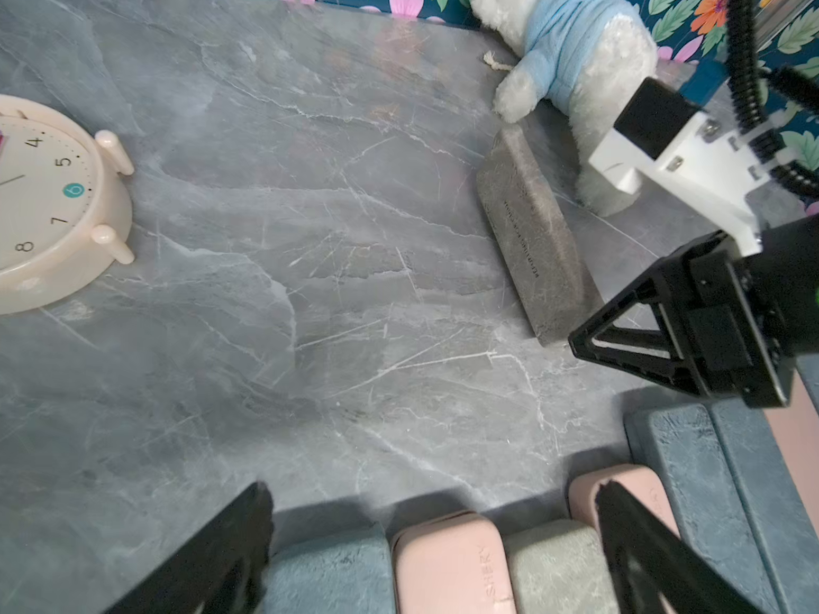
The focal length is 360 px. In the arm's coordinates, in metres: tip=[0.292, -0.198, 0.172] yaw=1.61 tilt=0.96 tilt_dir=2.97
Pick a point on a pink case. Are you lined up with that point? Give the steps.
Pink case: at (449, 559)
Going straight down, the gripper lands at: (371, 492)
Error right in the image ≈ 0.045 m
Error up in the image ≈ -0.032 m
Image right, in the arm's axes = (cos(yaw), sin(yaw)) = (cos(1.61), sin(1.61)) = (-0.039, 0.999)
Image up, in the arm's axes = (-sin(yaw), cos(yaw)) = (-0.999, -0.039)
Move = error right × image right + error up × image up = 0.045 × (-0.039, 0.999) + (-0.032) × (-0.999, -0.039) = (0.030, 0.046) m
Goal = tip + move = (0.292, -0.198) + (0.030, 0.046) = (0.322, -0.152) m
Length of the move = √(0.030² + 0.046²) = 0.055 m
Lined up (within 0.02 m)? 0.055 ≥ 0.02, so no
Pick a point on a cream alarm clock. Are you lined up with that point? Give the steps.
Cream alarm clock: at (41, 200)
Going straight down, the gripper lands at: (371, 492)
Error right in the image ≈ -0.212 m
Error up in the image ≈ 0.146 m
Image right, in the arm's axes = (cos(yaw), sin(yaw)) = (cos(1.61), sin(1.61)) = (-0.039, 0.999)
Image up, in the arm's axes = (-sin(yaw), cos(yaw)) = (-0.999, -0.039)
Move = error right × image right + error up × image up = -0.212 × (-0.039, 0.999) + 0.146 × (-0.999, -0.039) = (-0.138, -0.217) m
Goal = tip + move = (0.292, -0.198) + (-0.138, -0.217) = (0.154, -0.415) m
Length of the move = √((-0.138)² + (-0.217)²) = 0.257 m
Lined up (within 0.02 m)? 0.257 ≥ 0.02, so no
